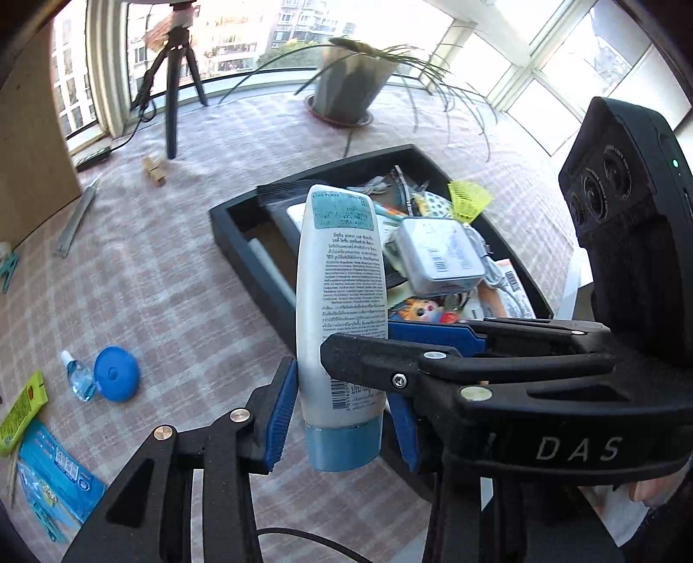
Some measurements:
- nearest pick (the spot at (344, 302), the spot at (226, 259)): spot at (344, 302)
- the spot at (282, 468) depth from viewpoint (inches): 7.3
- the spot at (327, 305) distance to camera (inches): 4.4
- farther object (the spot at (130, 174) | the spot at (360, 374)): spot at (130, 174)
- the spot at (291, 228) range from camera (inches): 8.4
